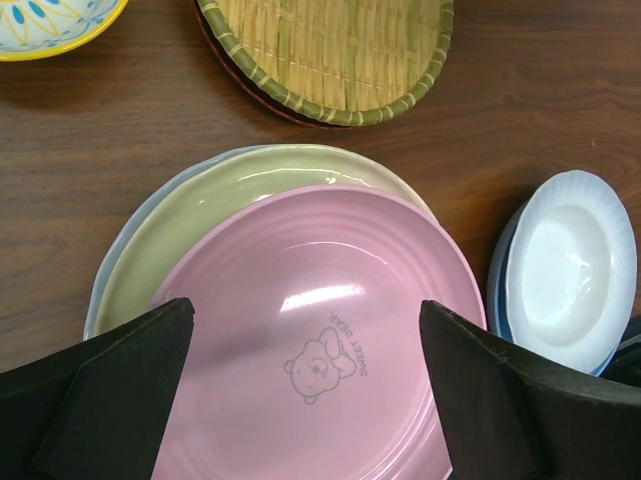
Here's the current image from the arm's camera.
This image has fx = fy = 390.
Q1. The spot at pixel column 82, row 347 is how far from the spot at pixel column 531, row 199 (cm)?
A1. 30.9

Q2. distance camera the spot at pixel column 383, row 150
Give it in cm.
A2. 29.1

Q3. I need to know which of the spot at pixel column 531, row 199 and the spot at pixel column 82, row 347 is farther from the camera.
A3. spot at pixel column 531, row 199

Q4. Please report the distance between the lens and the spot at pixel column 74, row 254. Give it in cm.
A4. 20.9

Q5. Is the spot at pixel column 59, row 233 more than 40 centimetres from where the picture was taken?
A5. nope

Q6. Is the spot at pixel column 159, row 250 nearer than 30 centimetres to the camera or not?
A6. yep

